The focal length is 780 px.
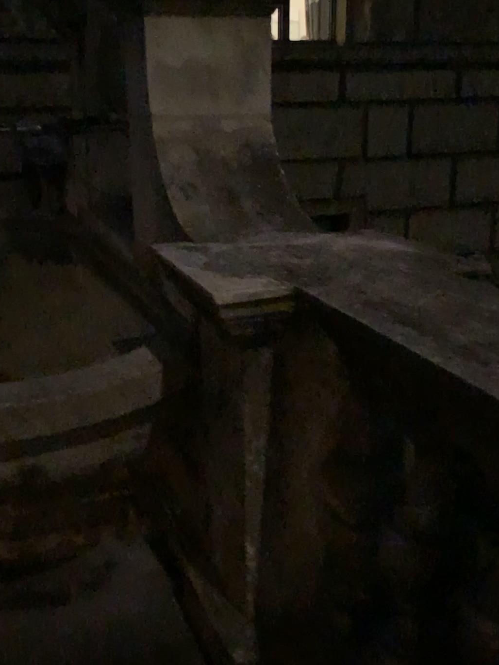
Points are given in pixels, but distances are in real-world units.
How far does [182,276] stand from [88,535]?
118 centimetres

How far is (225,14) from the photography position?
7.61 feet

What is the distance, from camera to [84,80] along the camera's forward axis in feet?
11.3

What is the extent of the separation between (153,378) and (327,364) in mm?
432

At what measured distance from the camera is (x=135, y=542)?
256 centimetres

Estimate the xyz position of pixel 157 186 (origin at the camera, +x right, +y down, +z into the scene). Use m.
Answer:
(-0.29, -0.47, 2.45)

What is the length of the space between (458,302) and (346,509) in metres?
0.64

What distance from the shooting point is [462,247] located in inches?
75.2

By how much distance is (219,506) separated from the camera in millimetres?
1929

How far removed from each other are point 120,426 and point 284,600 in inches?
23.0

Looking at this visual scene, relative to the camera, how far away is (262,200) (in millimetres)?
2294

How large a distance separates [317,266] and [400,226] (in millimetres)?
530

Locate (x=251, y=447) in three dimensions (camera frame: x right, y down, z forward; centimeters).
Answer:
(0, 26, 179)

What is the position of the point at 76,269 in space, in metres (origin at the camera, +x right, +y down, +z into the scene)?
(-0.89, -0.33, 3.99)

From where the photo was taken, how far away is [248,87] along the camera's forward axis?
2.40m

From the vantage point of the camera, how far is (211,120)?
2372mm

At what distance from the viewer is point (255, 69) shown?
7.88ft
